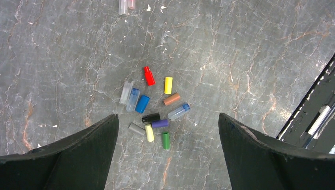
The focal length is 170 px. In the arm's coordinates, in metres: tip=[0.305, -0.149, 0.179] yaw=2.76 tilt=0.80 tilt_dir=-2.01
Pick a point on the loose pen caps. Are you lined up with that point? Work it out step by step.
Loose pen caps: pixel (151, 118)
Where the gripper would land if it went straight down: (163, 97)
Offset right in the picture: about -0.022 m
Offset up in the picture: about -0.036 m
Picture right, in the arm's axes = (cos(yaw), sin(yaw)) = (cos(2.76), sin(2.76)) = (-0.928, 0.372)
Picture up, in the arm's axes = (-sin(yaw), cos(yaw)) = (-0.372, -0.928)
Move = offset right * picture right + offset up * picture up = -0.022 * (-0.928, 0.372) + (-0.036) * (-0.372, -0.928) = (0.034, 0.025) m
Target = tip + move = (0.305, -0.149) + (0.034, 0.025) = (0.339, -0.124) m
Length of the move = sqrt(0.034^2 + 0.025^2) = 0.042 m
Lined up (within 0.02 m)? 0.042 >= 0.02, so no
